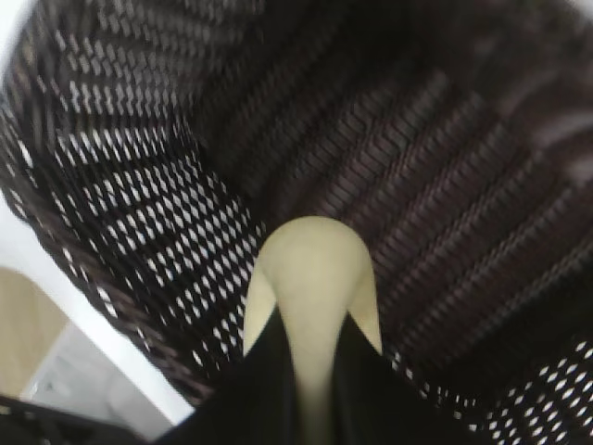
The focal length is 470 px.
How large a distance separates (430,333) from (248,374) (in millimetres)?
174

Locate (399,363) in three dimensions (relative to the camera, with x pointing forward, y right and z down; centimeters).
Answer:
(24.5, 5.1, 7.8)

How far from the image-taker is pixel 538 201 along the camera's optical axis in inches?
8.37

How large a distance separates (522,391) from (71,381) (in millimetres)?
260

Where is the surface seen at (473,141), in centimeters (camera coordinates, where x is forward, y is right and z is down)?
(21.4, 7.8, -3.2)

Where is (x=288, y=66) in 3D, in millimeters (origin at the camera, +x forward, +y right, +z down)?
(229, -5, -70)

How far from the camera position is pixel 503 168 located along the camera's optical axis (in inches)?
8.40

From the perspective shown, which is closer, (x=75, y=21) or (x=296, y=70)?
(x=75, y=21)

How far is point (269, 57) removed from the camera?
230 millimetres

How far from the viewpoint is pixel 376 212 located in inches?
9.12

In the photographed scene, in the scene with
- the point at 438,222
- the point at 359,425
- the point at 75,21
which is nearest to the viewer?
the point at 359,425

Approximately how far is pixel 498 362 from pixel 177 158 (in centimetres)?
19.1

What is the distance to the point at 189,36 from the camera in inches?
8.75

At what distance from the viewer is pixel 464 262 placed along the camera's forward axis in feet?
0.742

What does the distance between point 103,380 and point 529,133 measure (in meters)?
0.272

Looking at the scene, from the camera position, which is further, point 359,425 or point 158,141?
point 158,141

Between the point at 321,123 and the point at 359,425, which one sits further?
the point at 321,123

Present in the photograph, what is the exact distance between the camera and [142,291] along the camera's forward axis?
0.652 feet

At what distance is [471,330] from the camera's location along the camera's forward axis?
233 millimetres

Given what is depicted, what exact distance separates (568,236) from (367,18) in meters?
0.132

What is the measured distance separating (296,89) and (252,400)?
0.586 feet

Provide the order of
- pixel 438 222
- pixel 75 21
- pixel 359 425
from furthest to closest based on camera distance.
pixel 438 222 → pixel 75 21 → pixel 359 425

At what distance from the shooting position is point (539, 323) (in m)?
0.224
